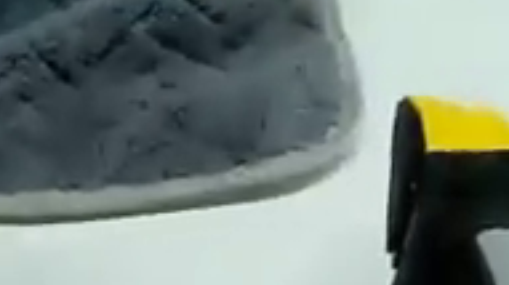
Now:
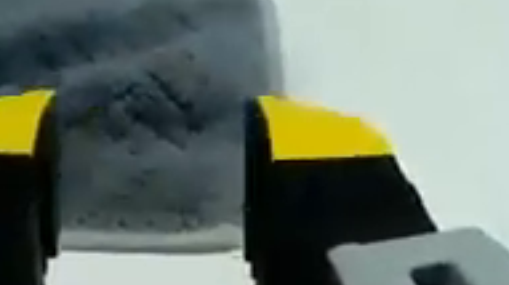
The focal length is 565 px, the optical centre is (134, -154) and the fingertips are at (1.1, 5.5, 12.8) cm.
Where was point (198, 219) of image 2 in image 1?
[253, 155]
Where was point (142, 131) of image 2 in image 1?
[172, 57]
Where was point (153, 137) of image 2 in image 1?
[185, 61]
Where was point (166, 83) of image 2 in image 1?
out of view
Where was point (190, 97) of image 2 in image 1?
[222, 7]
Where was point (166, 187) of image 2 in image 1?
[209, 121]
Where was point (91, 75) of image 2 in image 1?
[105, 3]
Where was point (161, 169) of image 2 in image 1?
[200, 99]
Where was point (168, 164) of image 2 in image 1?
[208, 92]
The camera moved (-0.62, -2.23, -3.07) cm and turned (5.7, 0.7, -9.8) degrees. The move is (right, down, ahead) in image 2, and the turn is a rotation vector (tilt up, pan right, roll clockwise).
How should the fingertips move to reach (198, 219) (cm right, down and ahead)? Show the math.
Match in image 1: (253, 155)
Lens distortion: too large to triangulate
Depth by eye ≈ 15.9 cm
Right of the camera ≈ 2.1 cm
Down from the camera ≈ 12.6 cm
Offset = (right, down, depth) - fingertips = (2.1, 12.6, 15.9) - (1.1, 5.5, 12.8) = (1.0, 7.1, 3.1) cm
Is that point where the fingertips would close? no
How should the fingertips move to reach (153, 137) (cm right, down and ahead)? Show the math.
Match in image 1: (185, 61)
Lens distortion: significant, but it mostly cancels in the depth
Without the rotation = (185, 61) rotated by (-5.7, -0.7, 9.8) degrees = (136, 133)
Shift in x = 136 - 153 = -17 px
Pixels from centre = 136 - 134 = 2 px
Depth = (focal length × move right - pixels from centre × move ahead) / shift = (565 × (-0.62) - 2 × (-3.07)) / (-17) = (-350.3 - (-6.14)) / (-17) = -344.16 / (-17) = 20.2 cm
Right of the camera ≈ 0.7 cm
Down from the camera ≈ 11.5 cm
Offset = (right, down, depth) - fingertips = (0.7, 11.5, 20.2) - (1.1, 5.5, 12.8) = (-0.4, 6.0, 7.4) cm
Is that point where the fingertips would close? no
